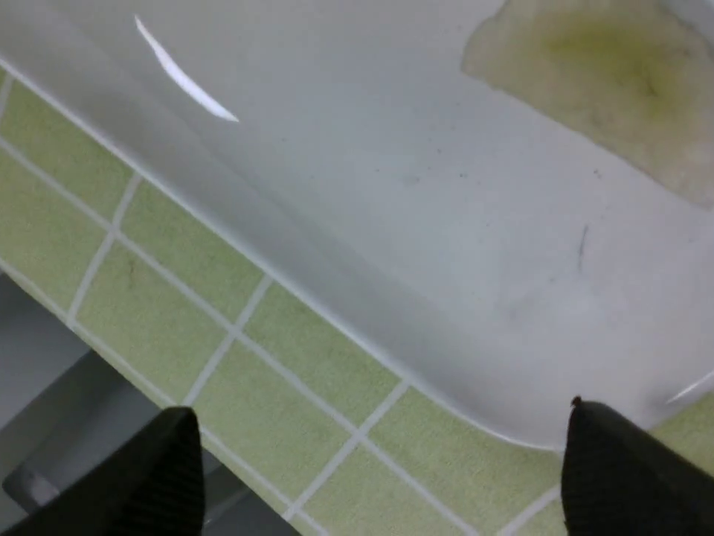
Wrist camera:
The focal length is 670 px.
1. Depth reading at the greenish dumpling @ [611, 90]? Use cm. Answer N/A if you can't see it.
13.4 centimetres.
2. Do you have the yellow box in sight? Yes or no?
No.
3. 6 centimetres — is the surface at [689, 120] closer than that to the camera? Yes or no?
No.
